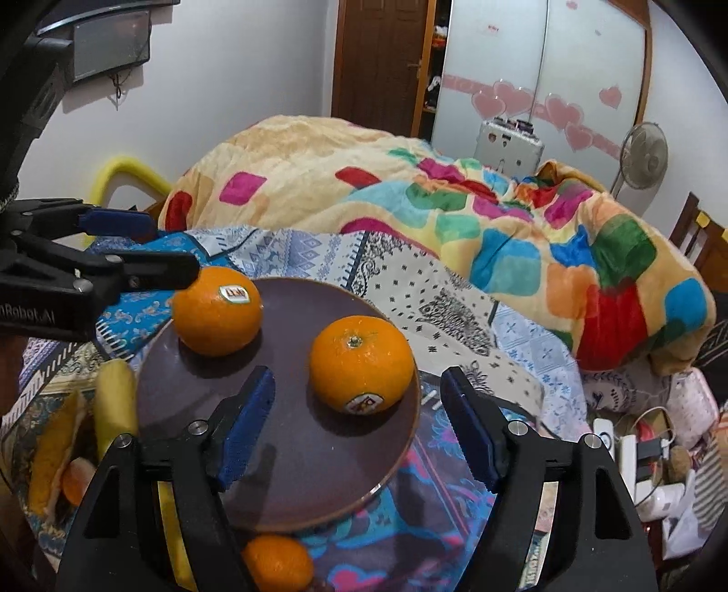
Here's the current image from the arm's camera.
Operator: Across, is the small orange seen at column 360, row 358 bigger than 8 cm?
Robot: no
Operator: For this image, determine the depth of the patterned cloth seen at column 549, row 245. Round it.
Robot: Estimated at 44 cm.
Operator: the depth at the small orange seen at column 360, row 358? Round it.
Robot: That's 15 cm.
